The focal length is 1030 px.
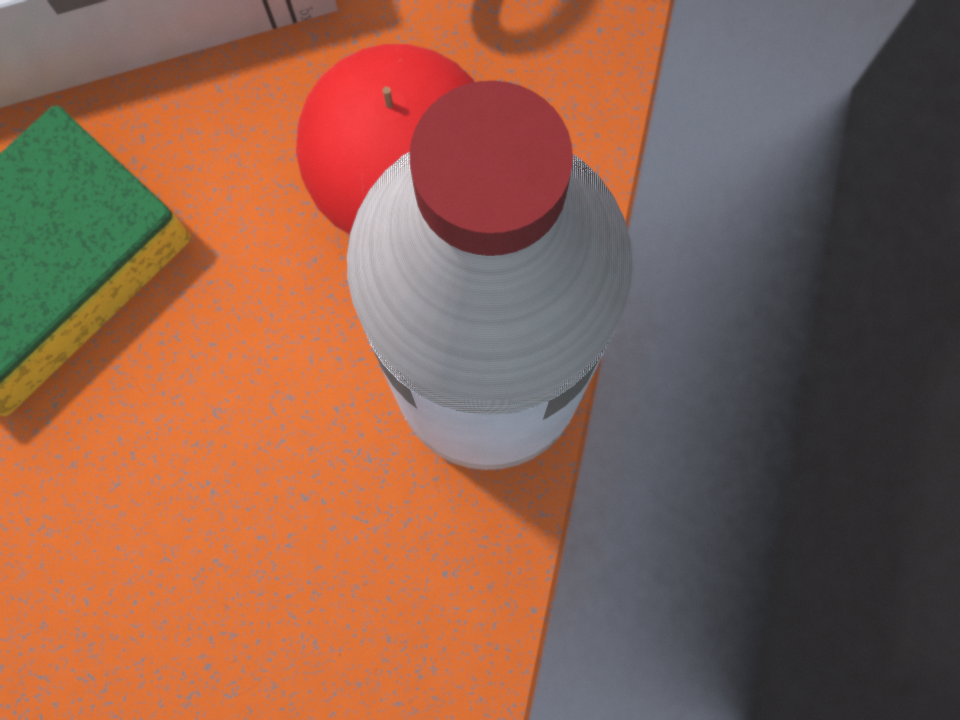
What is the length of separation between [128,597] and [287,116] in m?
0.192

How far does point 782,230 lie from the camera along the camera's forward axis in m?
1.364

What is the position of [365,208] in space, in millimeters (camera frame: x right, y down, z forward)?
(-27, -36, 245)

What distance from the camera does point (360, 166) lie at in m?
0.337

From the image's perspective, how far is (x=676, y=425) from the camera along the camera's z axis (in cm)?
130.7

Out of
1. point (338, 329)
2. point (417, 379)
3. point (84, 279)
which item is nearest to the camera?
point (417, 379)

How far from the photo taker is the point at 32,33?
14.59 inches

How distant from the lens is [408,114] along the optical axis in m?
0.335

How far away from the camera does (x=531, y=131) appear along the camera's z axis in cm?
18.9

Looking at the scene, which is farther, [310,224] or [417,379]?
[310,224]

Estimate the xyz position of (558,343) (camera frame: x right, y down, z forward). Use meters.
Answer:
(0.018, -0.004, 0.231)

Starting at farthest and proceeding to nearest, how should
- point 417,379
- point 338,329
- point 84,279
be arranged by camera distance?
point 338,329 > point 84,279 > point 417,379

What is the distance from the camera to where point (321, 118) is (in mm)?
342

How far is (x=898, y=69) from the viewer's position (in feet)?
3.955

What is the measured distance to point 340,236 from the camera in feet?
1.298

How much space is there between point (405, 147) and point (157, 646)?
19.4 cm

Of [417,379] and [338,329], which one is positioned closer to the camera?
[417,379]

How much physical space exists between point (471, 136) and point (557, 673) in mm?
1136

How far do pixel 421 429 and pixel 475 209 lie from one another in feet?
0.511

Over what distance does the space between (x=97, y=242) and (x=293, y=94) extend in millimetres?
99

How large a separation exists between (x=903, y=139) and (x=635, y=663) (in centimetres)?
67.9

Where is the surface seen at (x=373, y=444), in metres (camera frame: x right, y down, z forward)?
(-0.039, 0.031, 0.378)
